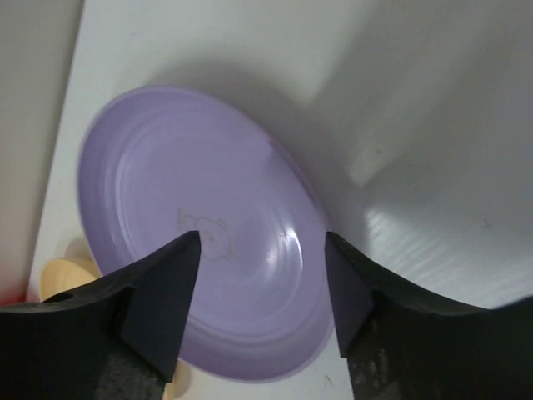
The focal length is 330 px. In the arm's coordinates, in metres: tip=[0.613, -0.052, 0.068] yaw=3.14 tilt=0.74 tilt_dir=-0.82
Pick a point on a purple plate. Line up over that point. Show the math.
Purple plate: at (175, 162)
Where the gripper would land: (303, 209)
Error right in the picture ≈ -0.097 m
Error up in the picture ≈ 0.015 m
Picture right, in the arm's axes = (cos(yaw), sin(yaw)) = (cos(3.14), sin(3.14)) = (-1.000, 0.002)
Picture up, in the arm's axes = (-sin(yaw), cos(yaw)) = (-0.002, -1.000)
Move = error right × picture right + error up × picture up = -0.097 × (-1.000, 0.002) + 0.015 × (-0.002, -1.000) = (0.097, -0.015) m
Goal = tip + move = (0.613, -0.052) + (0.097, -0.015) = (0.710, -0.067) m
Distance to move = √(0.097² + (-0.015)²) = 0.098 m
Lined up before moving (within 0.02 m)? 0.098 ≥ 0.02, so no
